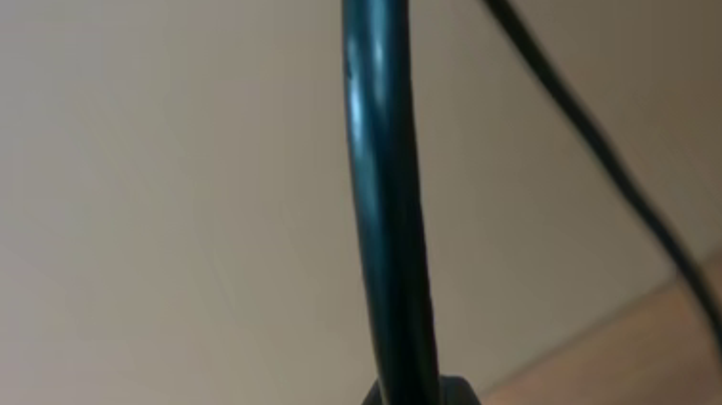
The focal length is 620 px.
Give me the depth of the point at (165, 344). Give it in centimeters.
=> 49.6 centimeters
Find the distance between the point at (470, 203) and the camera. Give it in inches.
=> 18.0 inches
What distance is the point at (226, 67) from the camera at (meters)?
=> 0.390 meters
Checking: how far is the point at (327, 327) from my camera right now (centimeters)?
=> 50.4 centimeters
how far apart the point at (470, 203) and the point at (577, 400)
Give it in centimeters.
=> 18.8 centimeters
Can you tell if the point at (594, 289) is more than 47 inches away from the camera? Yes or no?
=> no
